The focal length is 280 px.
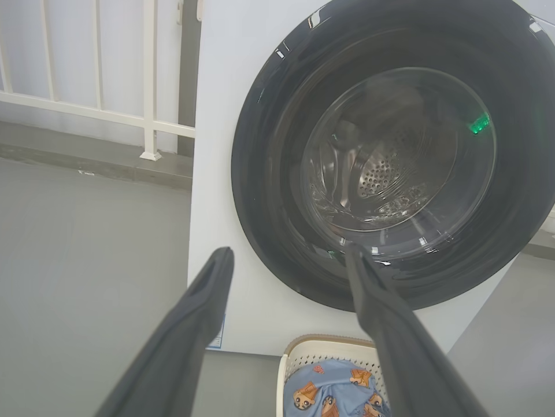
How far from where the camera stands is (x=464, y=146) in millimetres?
405

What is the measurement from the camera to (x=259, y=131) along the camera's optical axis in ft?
1.158

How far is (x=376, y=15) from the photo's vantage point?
0.943 ft

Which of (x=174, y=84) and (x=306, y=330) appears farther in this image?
(x=174, y=84)

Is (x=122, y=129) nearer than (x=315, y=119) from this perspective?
No

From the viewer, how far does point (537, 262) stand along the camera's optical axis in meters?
1.221

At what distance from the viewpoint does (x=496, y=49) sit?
0.981ft

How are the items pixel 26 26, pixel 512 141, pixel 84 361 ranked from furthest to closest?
1. pixel 26 26
2. pixel 84 361
3. pixel 512 141

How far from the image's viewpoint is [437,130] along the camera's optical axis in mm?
402

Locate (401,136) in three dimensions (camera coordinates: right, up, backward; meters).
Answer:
(0.186, 0.107, -0.416)

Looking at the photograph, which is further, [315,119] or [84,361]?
[84,361]

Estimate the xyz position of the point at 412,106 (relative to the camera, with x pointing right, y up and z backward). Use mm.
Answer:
(189, 143, -385)

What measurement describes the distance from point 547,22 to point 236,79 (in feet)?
1.291

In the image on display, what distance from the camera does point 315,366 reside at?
1.720 feet

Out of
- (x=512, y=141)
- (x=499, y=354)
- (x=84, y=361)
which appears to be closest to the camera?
(x=512, y=141)

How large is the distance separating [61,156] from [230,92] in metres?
1.043

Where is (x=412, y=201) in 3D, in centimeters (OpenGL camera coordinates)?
(23.0, 1.2, -47.4)

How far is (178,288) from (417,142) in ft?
2.109

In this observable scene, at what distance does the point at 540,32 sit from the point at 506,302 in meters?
0.988

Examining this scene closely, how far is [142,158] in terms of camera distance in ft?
3.769

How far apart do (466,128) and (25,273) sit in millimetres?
969

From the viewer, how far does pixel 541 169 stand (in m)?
0.362

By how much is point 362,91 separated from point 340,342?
44.3 centimetres
